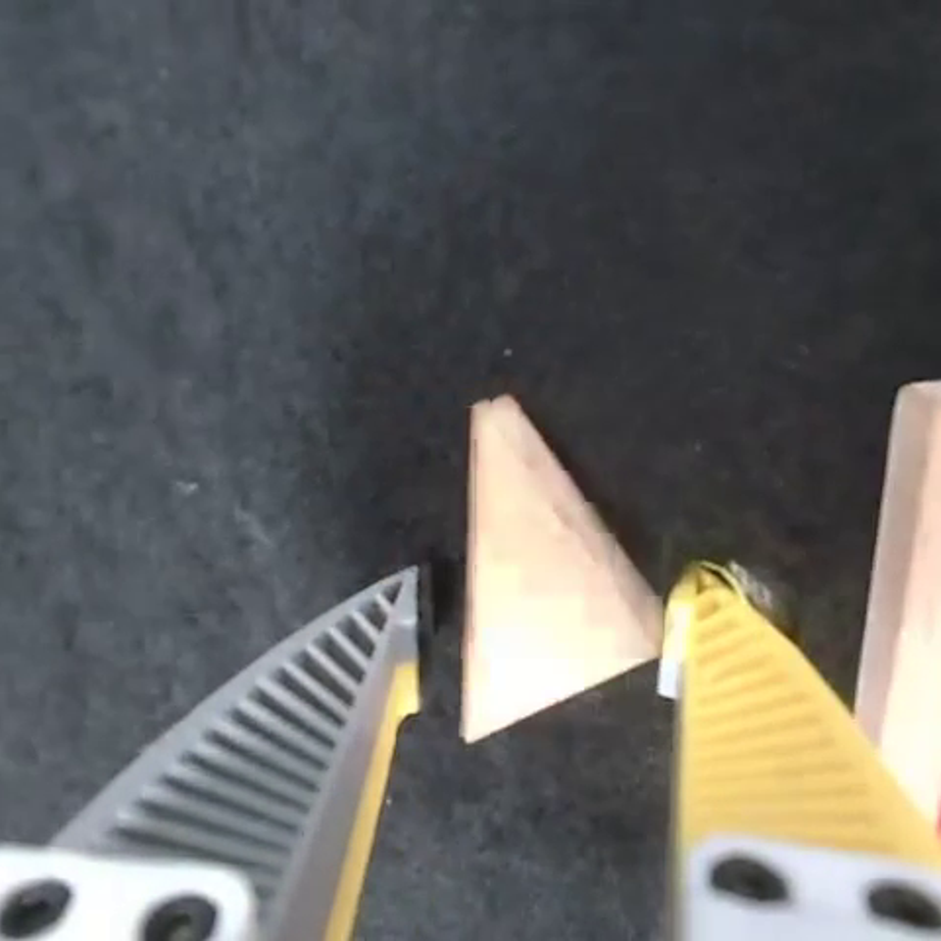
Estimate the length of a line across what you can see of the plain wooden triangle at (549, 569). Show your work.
True span ≈ 2.2 cm
Opposite edges: (467, 567), (639, 572)
Span in the image = √((639 - 467)² + (572 - 567)²) = 172 px
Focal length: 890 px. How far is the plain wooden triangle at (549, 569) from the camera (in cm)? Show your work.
Distance = focal length · true span / span in the image = 890 · 2.2 / 172 = 11.4 cm
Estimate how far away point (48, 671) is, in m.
0.117
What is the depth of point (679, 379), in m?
0.100
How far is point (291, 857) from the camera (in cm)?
7.9
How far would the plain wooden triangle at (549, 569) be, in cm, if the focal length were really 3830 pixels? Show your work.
Distance = focal length · true span / span in the image = 3830 · 2.2 / 172 = 49.0 cm
